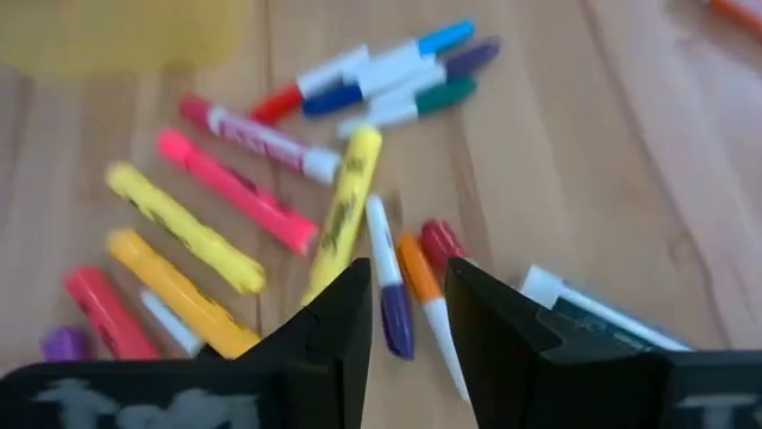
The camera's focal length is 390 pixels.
**Question:** If I poke the right side of the red marker @ (88, 286), as seen in the image, does it move closer to the blue cap @ (443, 39)? Return JSON.
**Answer:** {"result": "no"}

**Question:** To grab the yellow-capped marker @ (236, 267), should the gripper move toward the left or right side of the image? Return JSON.
**Answer:** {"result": "left"}

**Question:** Would shifting the gripper slightly leftward, as seen by the camera, bring it nearer to the red marker @ (88, 286)? Return JSON.
**Answer:** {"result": "yes"}

**Question:** Dragging a cursor across the photo from the right edge to the left edge, which would it pass first, the purple-capped marker @ (64, 344) or the yellow-capped marker @ (236, 267)? Return JSON.
**Answer:** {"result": "the yellow-capped marker"}

